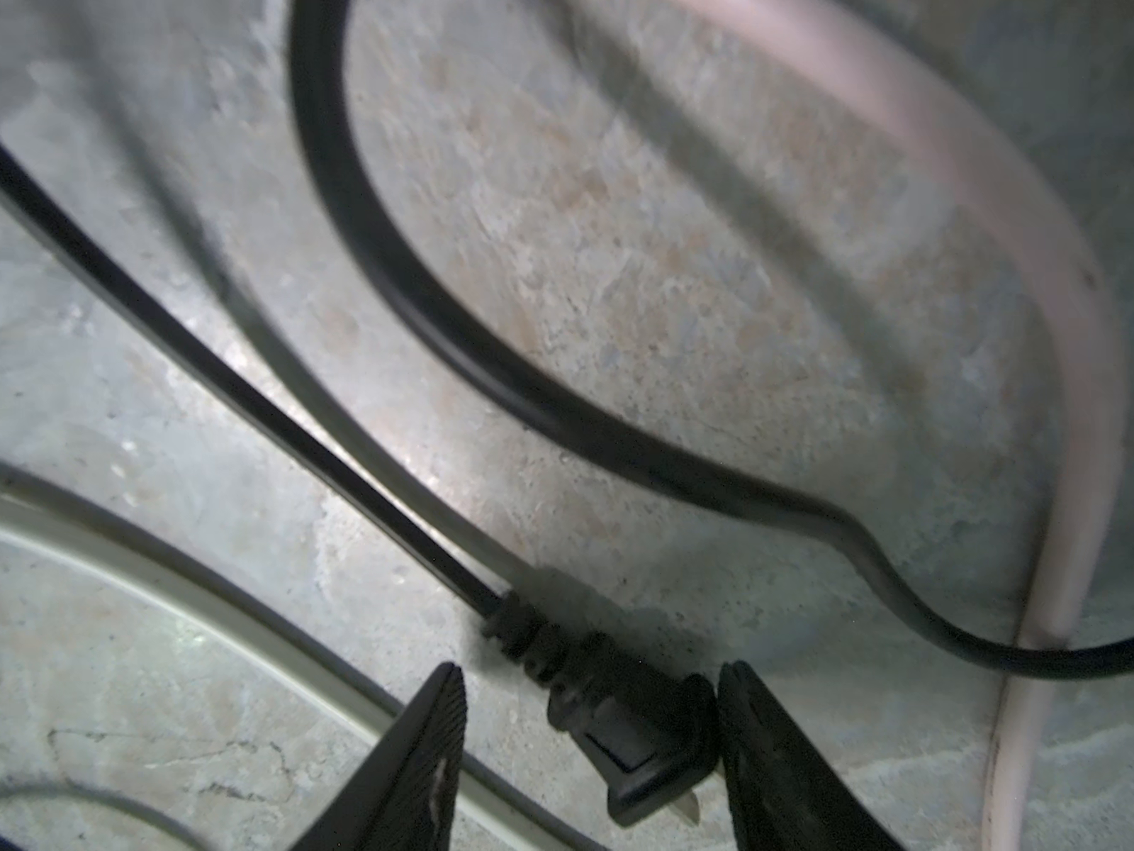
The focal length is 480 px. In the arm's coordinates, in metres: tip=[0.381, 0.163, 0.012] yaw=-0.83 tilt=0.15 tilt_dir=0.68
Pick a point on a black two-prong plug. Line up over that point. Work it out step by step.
Black two-prong plug: at (632, 744)
Going straight down, the gripper lands at: (582, 694)
Gap right in the picture ≈ 0.009 m
Gap up in the picture ≈ -0.005 m
Picture right, in the arm's axes = (cos(yaw), sin(yaw)) = (cos(-0.83), sin(-0.83)) = (0.675, -0.738)
Picture up, in the arm's axes = (-sin(yaw), cos(yaw)) = (0.738, 0.675)
Move = gap right * picture right + gap up * picture up = 0.009 * (0.675, -0.738) + (-0.005) * (0.738, 0.675) = (0.002, -0.010) m
New position = tip + move = (0.381, 0.163) + (0.002, -0.010) = (0.383, 0.153) m
Length of the move = sqrt(0.002^2 + (-0.010)^2) = 0.010 m
Lined up before the move (within 0.02 m)? 0.010 < 0.02, so yes
